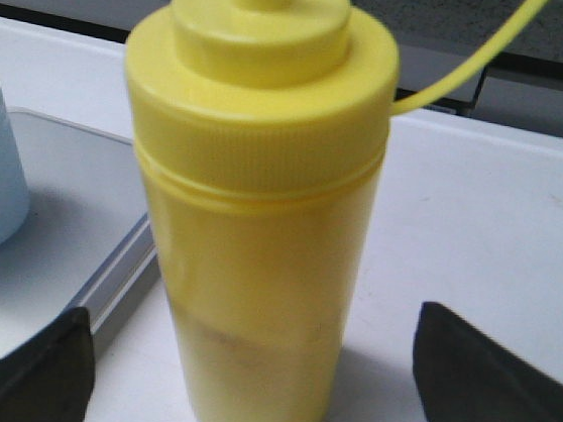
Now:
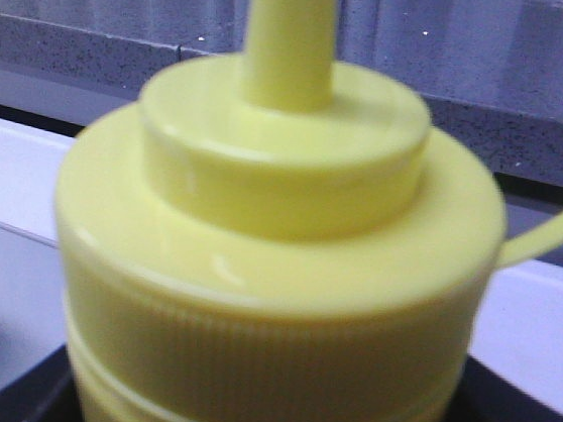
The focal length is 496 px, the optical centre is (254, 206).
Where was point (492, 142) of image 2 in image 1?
[487, 20]
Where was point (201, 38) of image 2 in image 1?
out of view
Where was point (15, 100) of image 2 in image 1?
[41, 5]
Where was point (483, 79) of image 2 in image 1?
out of view
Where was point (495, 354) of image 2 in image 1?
[476, 209]
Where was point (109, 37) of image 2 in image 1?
out of view
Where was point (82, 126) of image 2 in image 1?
[106, 27]
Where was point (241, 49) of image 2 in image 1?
out of view
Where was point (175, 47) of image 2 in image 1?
out of view
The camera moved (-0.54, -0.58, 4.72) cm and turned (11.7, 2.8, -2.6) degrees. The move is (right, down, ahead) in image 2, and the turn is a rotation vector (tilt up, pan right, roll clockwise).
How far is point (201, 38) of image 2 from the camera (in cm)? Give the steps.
In image 1: out of view, so can't triangulate
Depth by eye: about 37.5 cm
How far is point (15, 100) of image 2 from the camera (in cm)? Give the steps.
In image 1: (41, 5)
Lens distortion: small
Without the rotation = (41, 5) rotated by (-11.7, -2.8, 2.6) degrees = (32, 103)
Parallax in x = 32 - 15 = 17 px
Pixels from centre = 32 - 254 = -222 px
Depth = (focal length * move right - pixels from centre * move ahead) / parallax = (496 * (-0.54) - (-222) * 4.72) / 17 = (-267.84 - (-1047.84)) / 17 = 780 / 17 = 45.9 cm
